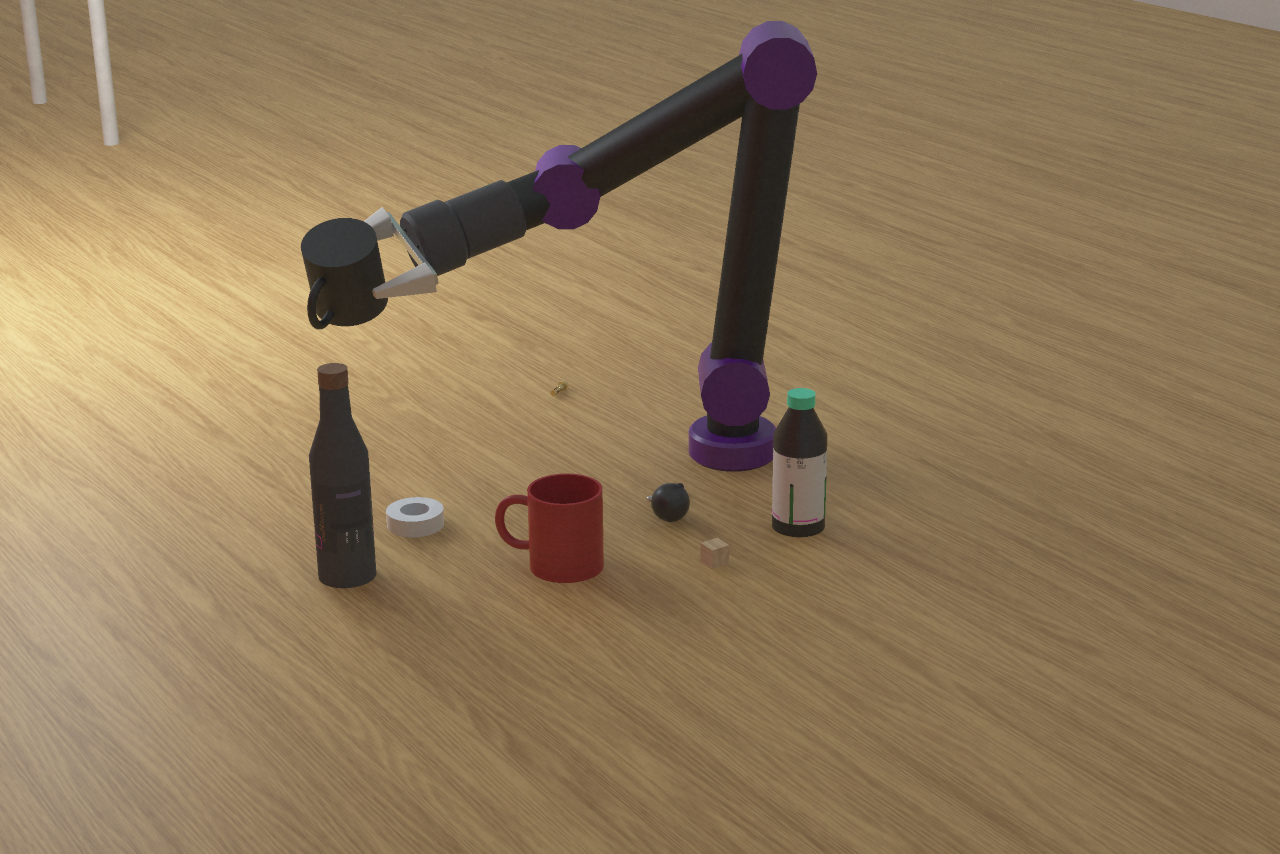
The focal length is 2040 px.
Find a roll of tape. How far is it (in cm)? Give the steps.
Pixel: (415, 517)
Endpoints: (386, 517), (443, 517)
Span in the image = 443 − 386 = 57 px
Real span ≈ 6.2 cm
Depth = focal length × real span / span in the image = 2040 × 6.2 / 57 = 221.9 cm
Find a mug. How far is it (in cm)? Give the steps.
Pixel: (560, 527)
Endpoints: (548, 475), (550, 581)
Span in the image = √((550 − 548)² + (581 − 475)²) = 106 px
Real span ≈ 11.4 cm
Depth = focal length × real span / span in the image = 2040 × 11.4 / 106 = 219.4 cm
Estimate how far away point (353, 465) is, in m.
2.050
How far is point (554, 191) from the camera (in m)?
2.346
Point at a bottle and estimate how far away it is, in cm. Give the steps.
Pixel: (799, 468)
Endpoints: (798, 536), (801, 388)
Span in the image = √((801 − 798)² + (536 − 388)²) = 148 px
Real span ≈ 16.3 cm
Depth = focal length × real span / span in the image = 2040 × 16.3 / 148 = 224.7 cm
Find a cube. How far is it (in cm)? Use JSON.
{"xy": [714, 553], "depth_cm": 212.5}
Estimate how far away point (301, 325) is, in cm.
282.1
